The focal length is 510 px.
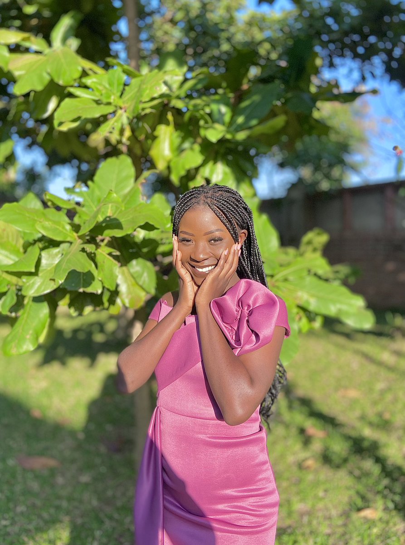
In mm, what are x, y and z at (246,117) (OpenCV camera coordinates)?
(195, -678, 2229)

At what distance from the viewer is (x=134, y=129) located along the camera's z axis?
235cm

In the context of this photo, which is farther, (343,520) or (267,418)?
(343,520)

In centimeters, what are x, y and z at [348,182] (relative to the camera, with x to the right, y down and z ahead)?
(361, -224, 1264)

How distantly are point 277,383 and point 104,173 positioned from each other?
42.6 inches

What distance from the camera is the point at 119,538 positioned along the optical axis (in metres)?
2.81

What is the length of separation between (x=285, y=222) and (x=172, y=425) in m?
8.63

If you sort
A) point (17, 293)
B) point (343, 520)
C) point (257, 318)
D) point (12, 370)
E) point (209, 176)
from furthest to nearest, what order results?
1. point (12, 370)
2. point (343, 520)
3. point (209, 176)
4. point (17, 293)
5. point (257, 318)

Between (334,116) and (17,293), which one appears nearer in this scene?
(17,293)

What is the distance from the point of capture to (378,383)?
4988 mm

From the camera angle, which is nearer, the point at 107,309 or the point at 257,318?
the point at 257,318

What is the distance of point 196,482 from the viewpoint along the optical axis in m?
1.46

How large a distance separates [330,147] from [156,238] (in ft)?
23.6

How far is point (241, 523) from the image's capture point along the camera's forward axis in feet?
4.75

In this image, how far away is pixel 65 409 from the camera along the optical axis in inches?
183

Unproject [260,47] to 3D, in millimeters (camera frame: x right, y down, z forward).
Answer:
(524, -2029, 4598)

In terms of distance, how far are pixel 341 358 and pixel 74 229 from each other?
4570mm

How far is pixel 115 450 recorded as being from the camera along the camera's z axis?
3969 mm

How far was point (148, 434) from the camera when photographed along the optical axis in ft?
5.22

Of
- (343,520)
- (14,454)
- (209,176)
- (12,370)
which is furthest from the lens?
(12,370)

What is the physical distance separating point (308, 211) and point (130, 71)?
7571 millimetres

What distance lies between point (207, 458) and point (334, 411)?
3317mm

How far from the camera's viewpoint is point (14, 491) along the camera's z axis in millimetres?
3238
